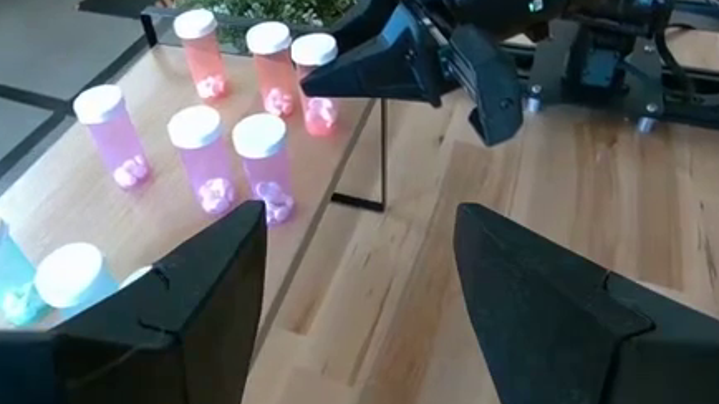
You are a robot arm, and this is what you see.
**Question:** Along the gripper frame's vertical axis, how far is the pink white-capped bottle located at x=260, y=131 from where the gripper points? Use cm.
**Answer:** 3.4 cm down

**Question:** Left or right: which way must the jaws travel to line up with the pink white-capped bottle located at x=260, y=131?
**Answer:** left

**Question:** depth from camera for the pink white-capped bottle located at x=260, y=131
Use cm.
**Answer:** 26.7 cm

